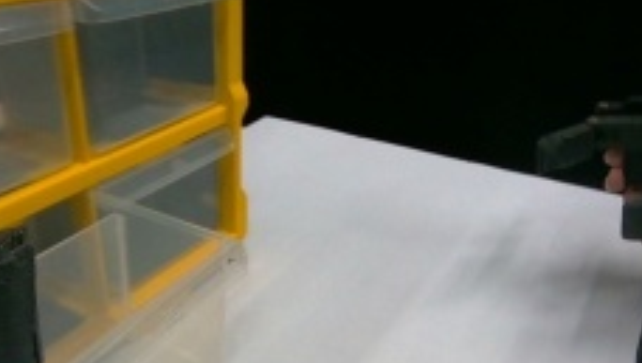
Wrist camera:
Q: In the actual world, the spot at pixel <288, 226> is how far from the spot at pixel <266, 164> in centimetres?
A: My estimate is 12.9 cm.
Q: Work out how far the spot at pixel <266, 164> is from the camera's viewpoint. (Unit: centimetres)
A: Approximately 61.7 cm.
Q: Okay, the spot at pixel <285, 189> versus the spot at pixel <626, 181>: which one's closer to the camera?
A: The spot at pixel <626, 181> sits closer.
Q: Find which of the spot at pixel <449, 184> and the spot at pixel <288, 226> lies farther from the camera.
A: The spot at pixel <449, 184> is further.
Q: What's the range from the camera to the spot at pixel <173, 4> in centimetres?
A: The camera is 32.8 cm from the spot at pixel <173, 4>.
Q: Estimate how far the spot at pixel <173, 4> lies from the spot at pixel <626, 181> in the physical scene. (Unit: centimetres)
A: The distance is about 31.6 cm.
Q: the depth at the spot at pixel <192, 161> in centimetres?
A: 37.5 cm, roughly.
